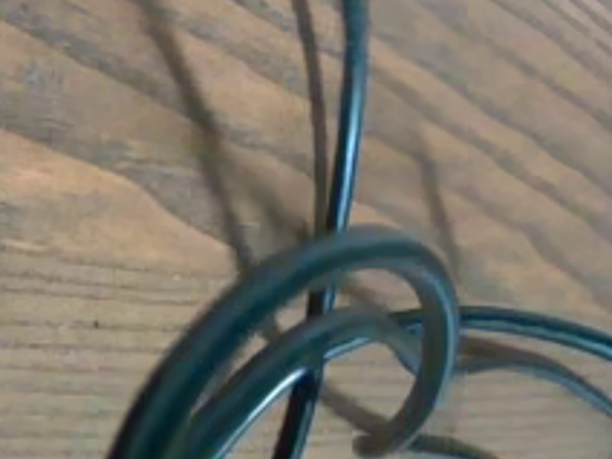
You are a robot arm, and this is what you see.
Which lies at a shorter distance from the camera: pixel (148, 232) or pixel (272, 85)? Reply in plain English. Looks like pixel (148, 232).
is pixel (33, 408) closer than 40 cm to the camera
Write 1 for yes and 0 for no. 1
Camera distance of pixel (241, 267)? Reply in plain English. The depth is 19.0 cm.
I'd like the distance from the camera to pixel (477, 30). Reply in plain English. I'd say 25.6 cm.
